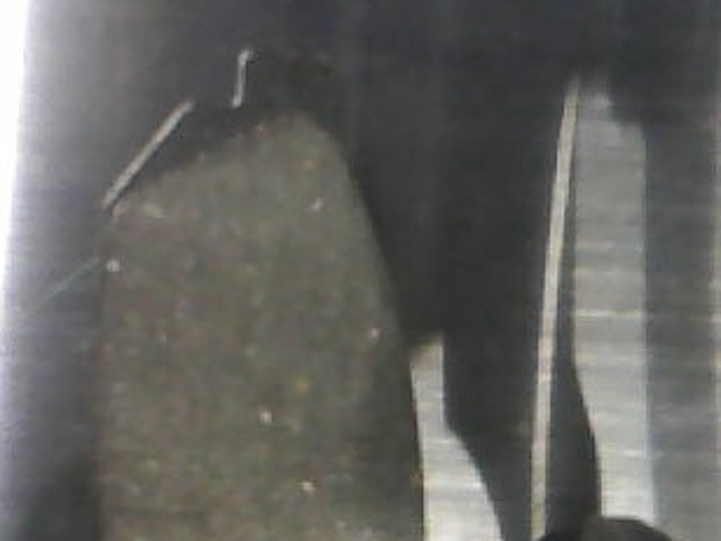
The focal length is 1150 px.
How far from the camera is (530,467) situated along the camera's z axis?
0.428 ft

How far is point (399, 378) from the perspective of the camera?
4.81 inches

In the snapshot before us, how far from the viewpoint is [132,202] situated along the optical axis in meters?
0.118

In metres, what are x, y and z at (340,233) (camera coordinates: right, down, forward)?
(-0.002, -0.004, 0.120)

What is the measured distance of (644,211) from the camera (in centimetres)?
13.1

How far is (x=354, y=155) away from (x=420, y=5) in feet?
0.057

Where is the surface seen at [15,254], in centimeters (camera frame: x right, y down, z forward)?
(-3.7, -0.2, 12.3)

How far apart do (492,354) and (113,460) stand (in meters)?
0.043

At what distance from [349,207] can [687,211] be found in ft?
0.124

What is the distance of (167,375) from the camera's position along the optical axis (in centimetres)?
11.8

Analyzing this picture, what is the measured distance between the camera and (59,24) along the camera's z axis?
0.123 m

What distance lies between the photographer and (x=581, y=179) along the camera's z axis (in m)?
0.130

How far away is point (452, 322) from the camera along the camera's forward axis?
129 mm

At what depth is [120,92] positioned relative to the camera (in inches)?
4.88

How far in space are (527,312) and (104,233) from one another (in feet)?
0.154

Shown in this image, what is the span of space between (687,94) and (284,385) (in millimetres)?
54

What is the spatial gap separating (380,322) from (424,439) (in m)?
0.016

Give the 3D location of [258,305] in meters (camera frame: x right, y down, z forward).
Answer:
(-0.010, 0.004, 0.119)
